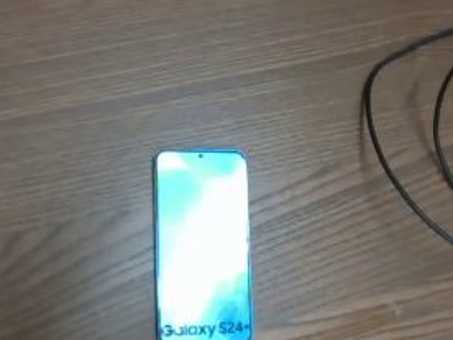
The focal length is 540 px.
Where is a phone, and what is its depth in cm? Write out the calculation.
Location: (204, 301)
Endpoints: (156, 249), (248, 247)
Span in pixels = sqrt((248 - 156)^2 + (249 - 247)^2) = 92 px
True span: about 7.4 cm
Distance = focal length * true span / span in pixels = 540 * 7.4 / 92 = 43.4 cm
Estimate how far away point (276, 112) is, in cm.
46.5
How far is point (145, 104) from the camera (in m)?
0.443
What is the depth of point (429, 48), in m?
0.505
